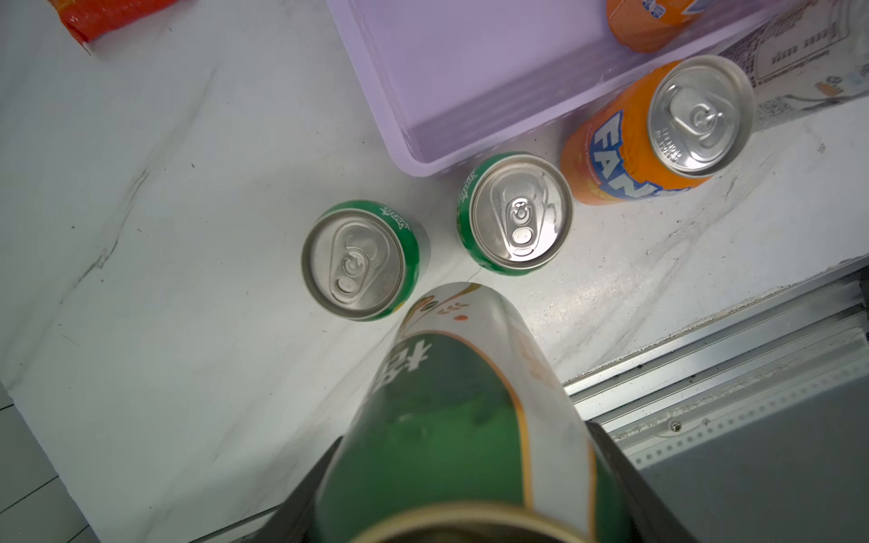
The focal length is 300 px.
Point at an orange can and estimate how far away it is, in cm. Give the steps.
Location: (668, 134)
Endpoints: (629, 86), (691, 187)
Span in pixels = √((691 − 629)² + (187 − 86)²) = 119 px
Actual span ≈ 6.0 cm
Depth = focal length × actual span ÷ span in pixels = 300 × 6.0 ÷ 119 = 15.1 cm
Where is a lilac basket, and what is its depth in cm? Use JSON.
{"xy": [472, 70], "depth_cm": 24.6}
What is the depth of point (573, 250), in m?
0.272
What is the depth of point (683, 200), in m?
0.268
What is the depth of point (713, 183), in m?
0.267
